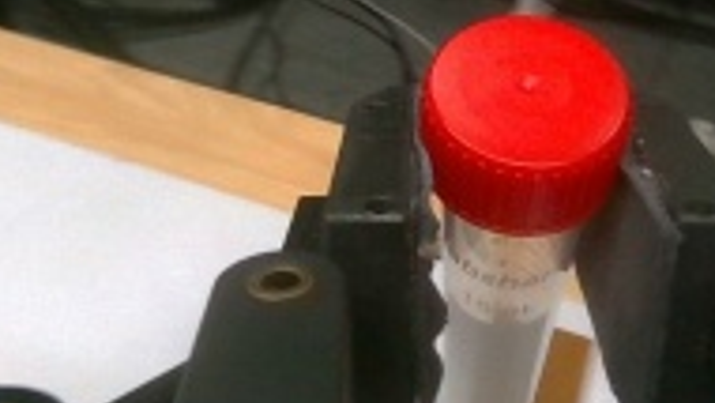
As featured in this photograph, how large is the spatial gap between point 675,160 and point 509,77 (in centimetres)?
1.9

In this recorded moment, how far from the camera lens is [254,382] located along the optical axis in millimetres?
56

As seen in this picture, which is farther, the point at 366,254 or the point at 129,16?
the point at 129,16

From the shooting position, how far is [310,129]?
0.478 metres

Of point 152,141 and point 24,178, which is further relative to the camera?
point 152,141

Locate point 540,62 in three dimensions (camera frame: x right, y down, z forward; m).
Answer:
(0.018, -0.013, 0.076)

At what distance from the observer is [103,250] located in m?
0.380

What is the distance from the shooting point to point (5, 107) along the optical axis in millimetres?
490

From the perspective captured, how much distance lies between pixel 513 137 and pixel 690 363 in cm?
2.7

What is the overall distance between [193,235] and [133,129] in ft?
0.390

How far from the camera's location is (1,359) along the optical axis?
0.337 meters

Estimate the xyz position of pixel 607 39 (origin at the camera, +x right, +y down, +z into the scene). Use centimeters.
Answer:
(54.1, -34.8, 170.2)

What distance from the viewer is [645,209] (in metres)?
0.075

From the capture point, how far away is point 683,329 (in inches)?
2.91

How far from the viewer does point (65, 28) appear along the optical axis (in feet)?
5.292

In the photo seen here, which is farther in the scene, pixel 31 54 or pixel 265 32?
pixel 265 32

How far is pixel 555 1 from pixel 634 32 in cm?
19.7

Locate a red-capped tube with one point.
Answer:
(517, 227)
